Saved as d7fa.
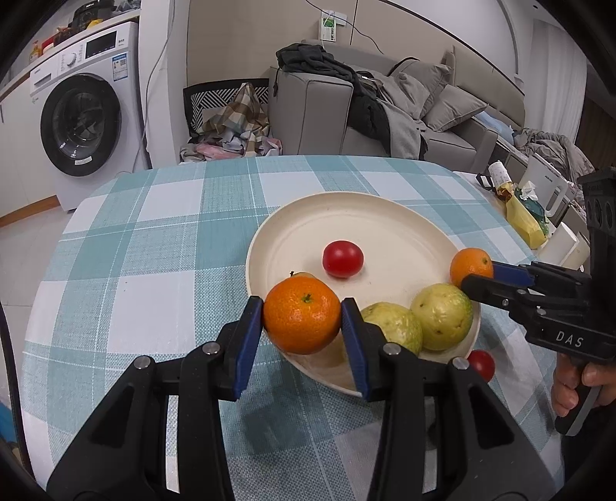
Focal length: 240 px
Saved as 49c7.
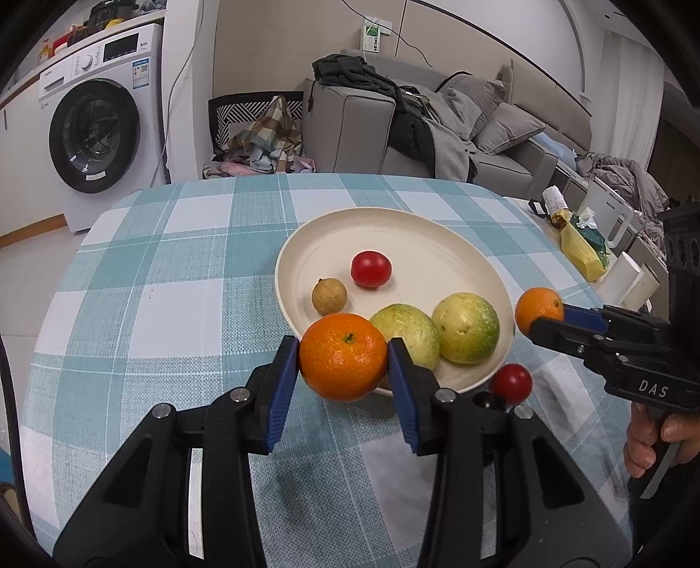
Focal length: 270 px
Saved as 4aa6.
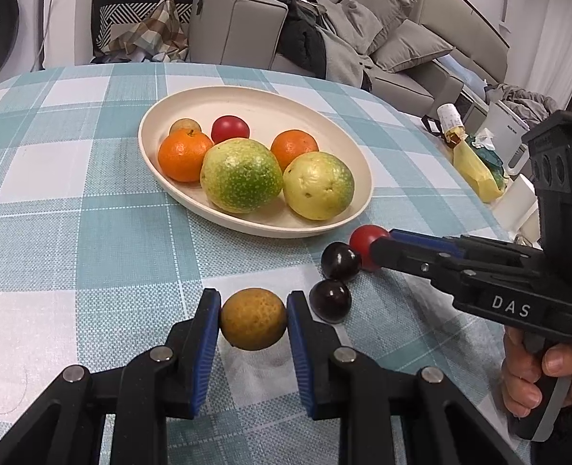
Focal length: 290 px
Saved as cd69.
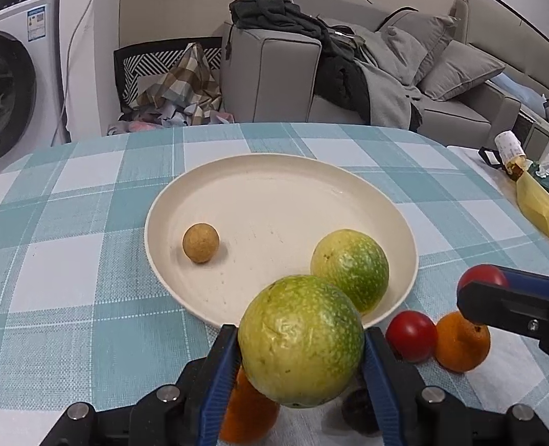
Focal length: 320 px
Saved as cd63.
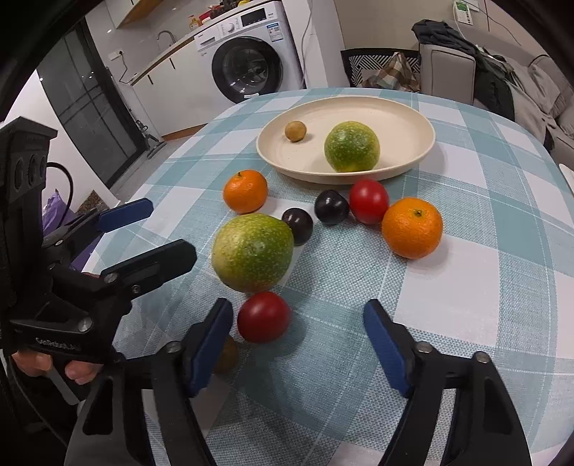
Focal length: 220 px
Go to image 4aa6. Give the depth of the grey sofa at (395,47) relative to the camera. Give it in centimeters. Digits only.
132.9

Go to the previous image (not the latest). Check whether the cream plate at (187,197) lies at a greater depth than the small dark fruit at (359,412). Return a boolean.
true

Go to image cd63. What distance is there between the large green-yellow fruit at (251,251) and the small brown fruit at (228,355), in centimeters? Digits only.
6.1

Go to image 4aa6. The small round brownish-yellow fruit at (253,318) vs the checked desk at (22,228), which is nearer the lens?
small round brownish-yellow fruit

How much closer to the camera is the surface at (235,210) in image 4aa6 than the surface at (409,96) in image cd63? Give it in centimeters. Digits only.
9.1

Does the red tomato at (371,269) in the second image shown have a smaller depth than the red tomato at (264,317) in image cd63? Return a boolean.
false

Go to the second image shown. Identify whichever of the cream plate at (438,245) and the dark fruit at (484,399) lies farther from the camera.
cream plate

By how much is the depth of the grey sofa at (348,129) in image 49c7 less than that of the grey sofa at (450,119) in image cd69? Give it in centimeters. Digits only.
36.7

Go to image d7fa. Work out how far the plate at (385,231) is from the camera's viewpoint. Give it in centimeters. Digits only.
25.8

